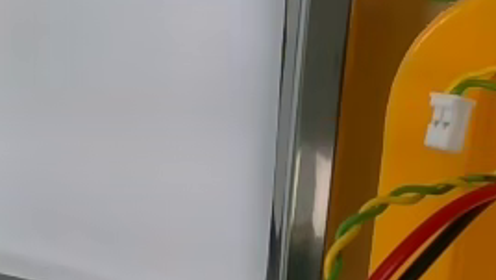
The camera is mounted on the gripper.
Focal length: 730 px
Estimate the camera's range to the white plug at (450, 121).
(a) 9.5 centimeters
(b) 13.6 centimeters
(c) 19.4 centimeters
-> b
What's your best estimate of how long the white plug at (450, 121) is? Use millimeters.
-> 11 millimeters
